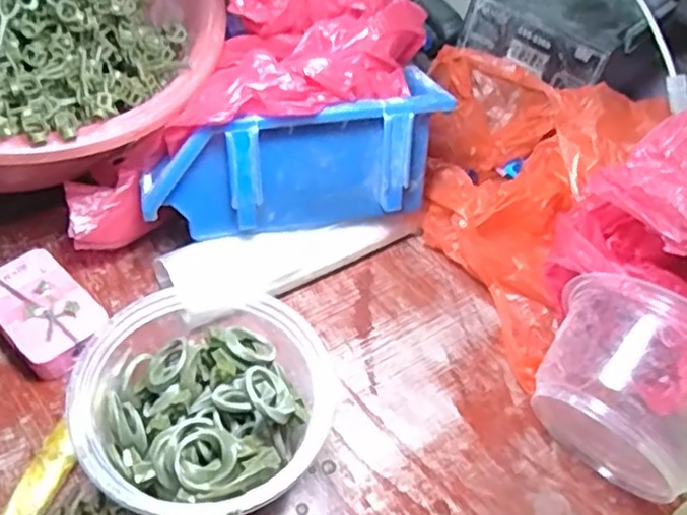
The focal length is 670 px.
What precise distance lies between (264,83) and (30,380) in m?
0.199

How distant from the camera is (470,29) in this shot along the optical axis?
519mm

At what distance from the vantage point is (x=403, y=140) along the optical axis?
380 mm

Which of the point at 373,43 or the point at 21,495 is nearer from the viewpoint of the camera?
the point at 21,495

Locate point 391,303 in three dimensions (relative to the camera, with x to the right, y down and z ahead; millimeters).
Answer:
(29, 28, 414)

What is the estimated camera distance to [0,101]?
314mm

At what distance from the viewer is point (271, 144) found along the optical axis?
1.189 ft

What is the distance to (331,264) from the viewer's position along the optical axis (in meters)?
0.415

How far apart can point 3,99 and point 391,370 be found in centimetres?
24.5

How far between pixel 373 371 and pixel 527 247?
0.126m

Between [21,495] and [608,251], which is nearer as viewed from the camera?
[21,495]

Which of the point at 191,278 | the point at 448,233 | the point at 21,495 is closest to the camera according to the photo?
the point at 21,495

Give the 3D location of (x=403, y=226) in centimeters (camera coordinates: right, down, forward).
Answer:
(3.9, -2.0, 43.7)

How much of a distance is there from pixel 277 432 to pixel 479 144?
0.945ft

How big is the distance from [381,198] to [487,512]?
179mm

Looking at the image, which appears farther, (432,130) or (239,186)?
(432,130)

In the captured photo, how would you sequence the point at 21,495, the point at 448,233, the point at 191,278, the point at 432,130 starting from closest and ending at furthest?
the point at 21,495
the point at 191,278
the point at 448,233
the point at 432,130

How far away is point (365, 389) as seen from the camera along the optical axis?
14.64 inches

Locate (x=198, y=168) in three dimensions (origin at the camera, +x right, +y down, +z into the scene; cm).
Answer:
(-7.8, -4.8, 35.9)

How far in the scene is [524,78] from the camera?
1.627ft

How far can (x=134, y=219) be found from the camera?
38.9cm

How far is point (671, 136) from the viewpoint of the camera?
11.38 inches

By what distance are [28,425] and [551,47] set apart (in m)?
0.417
